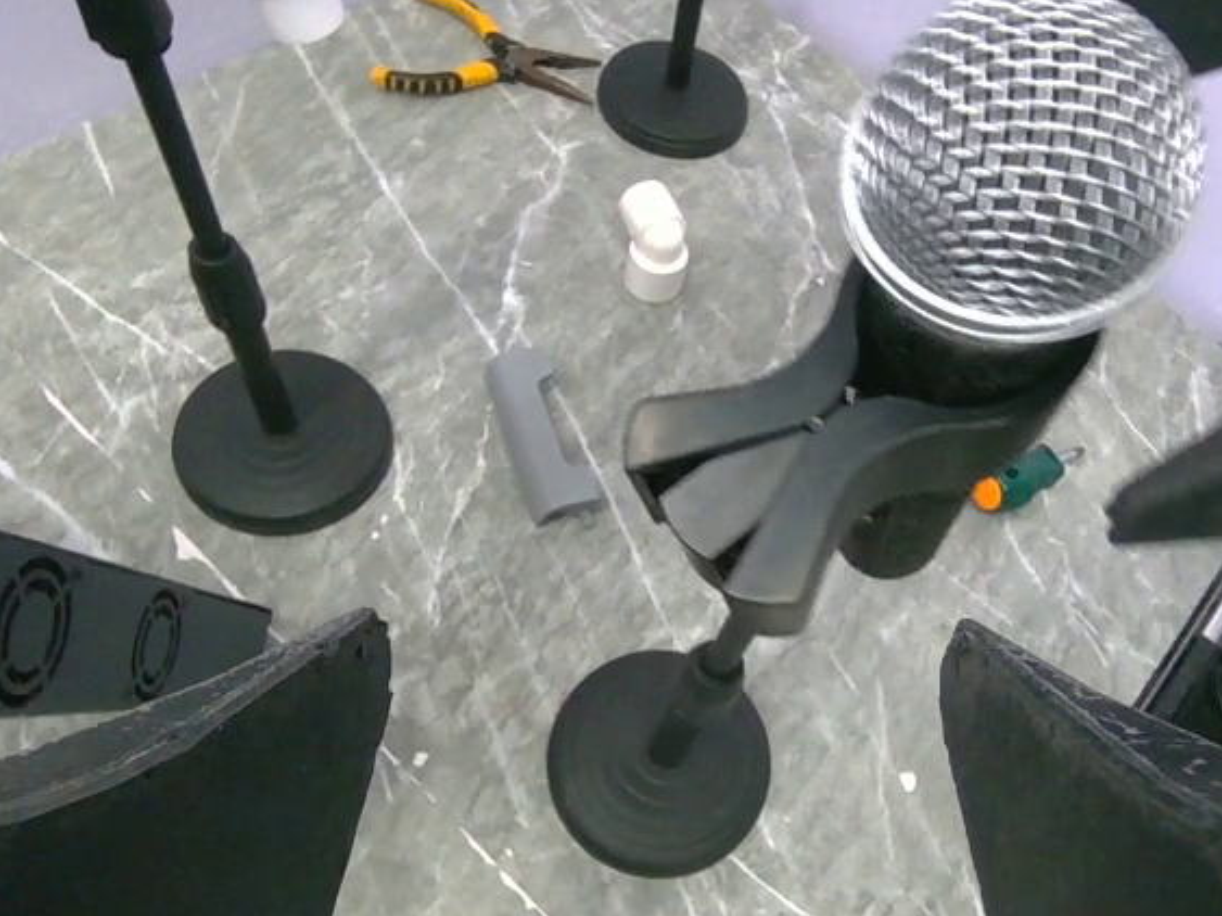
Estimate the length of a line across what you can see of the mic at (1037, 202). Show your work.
Physical span ≈ 4.9 cm
Endpoints: (841, 202), (1194, 202)
Span in the image = 1194 - 841 = 353 px
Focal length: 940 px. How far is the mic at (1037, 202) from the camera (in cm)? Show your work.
Depth = focal length × physical span / span in the image = 940 × 4.9 / 353 = 13.0 cm
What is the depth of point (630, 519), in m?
0.525
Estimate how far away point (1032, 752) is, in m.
0.108
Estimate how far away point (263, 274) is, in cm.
55.3
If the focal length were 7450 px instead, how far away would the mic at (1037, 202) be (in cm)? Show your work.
Depth = focal length × physical span / span in the image = 7450 × 4.9 / 353 = 103.4 cm
